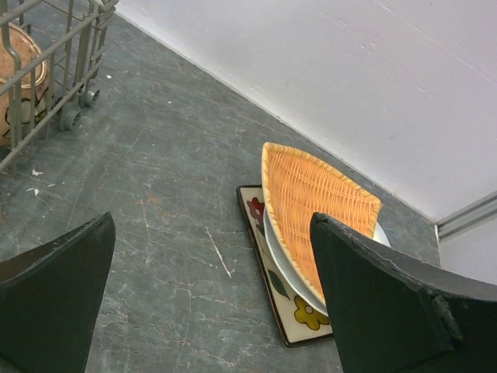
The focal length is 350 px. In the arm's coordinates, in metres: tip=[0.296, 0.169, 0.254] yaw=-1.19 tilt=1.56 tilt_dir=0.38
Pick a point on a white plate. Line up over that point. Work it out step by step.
White plate: pixel (293, 280)
Going straight down, the gripper lands at: (112, 347)
Gap right in the picture ≈ 0.177 m
Gap up in the picture ≈ 0.074 m
Picture right, in the arm's axes = (cos(yaw), sin(yaw)) = (cos(-1.19), sin(-1.19)) = (0.372, -0.928)
Picture up, in the arm's axes = (-sin(yaw), cos(yaw)) = (0.928, 0.372)
Move = gap right × picture right + gap up × picture up = 0.177 × (0.372, -0.928) + 0.074 × (0.928, 0.372) = (0.135, -0.137) m
New position = tip + move = (0.296, 0.169) + (0.135, -0.137) = (0.431, 0.032) m
Length of the move = √(0.135² + (-0.137)²) = 0.192 m
Lined up before the move (within 0.02 m)? 0.192 ≥ 0.02, so no
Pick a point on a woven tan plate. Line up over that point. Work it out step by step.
Woven tan plate: pixel (308, 188)
Going straight down, the gripper lands at: (112, 347)
Gap right in the picture ≈ 0.219 m
Gap up in the picture ≈ 0.211 m
Picture right, in the arm's axes = (cos(yaw), sin(yaw)) = (cos(-1.19), sin(-1.19)) = (0.372, -0.928)
Picture up, in the arm's axes = (-sin(yaw), cos(yaw)) = (0.928, 0.372)
Move = gap right × picture right + gap up × picture up = 0.219 × (0.372, -0.928) + 0.211 × (0.928, 0.372) = (0.277, -0.125) m
New position = tip + move = (0.296, 0.169) + (0.277, -0.125) = (0.573, 0.044) m
Length of the move = √(0.277² + (-0.125)²) = 0.304 m
Lined up before the move (within 0.02 m)? 0.304 ≥ 0.02, so no
